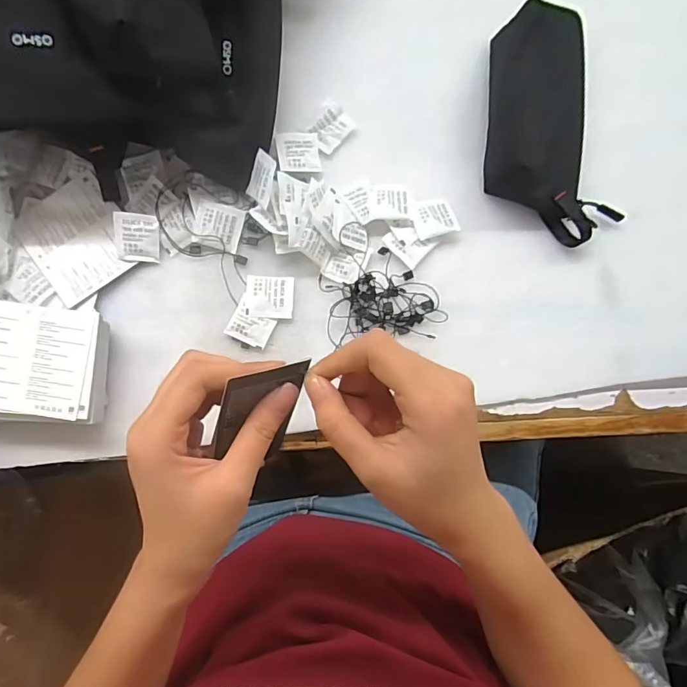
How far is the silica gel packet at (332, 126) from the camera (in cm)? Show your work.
Opposite edges: (349, 116), (317, 149)
Real span ≈ 4.3 cm
Span in the image = √((349 − 317)² + (149 − 116)²) = 46 px
Focal length ≈ 470 px
Depth = focal length × real span ÷ span in the image = 470 × 4.3 ÷ 46 = 43.9 cm
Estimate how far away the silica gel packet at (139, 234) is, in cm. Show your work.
Opposite edges: (136, 213), (136, 263)
Real span ≈ 4.5 cm
Span in the image = 263 − 213 = 50 px
Depth = focal length × real span ÷ span in the image = 470 × 4.5 ÷ 50 = 42.3 cm
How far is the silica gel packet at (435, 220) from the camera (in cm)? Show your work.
Opposite edges: (413, 225), (453, 211)
Real span ≈ 3.9 cm
Span in the image = √((453 − 413)² + (225 − 211)²) = 42 px
Depth = focal length × real span ÷ span in the image = 470 × 3.9 ÷ 42 = 43.6 cm
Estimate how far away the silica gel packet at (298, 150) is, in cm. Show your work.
Opposite edges: (276, 152), (319, 152)
Real span ≈ 4.0 cm
Span in the image = 319 − 276 = 43 px
Depth = focal length × real span ÷ span in the image = 470 × 4.0 ÷ 43 = 43.7 cm
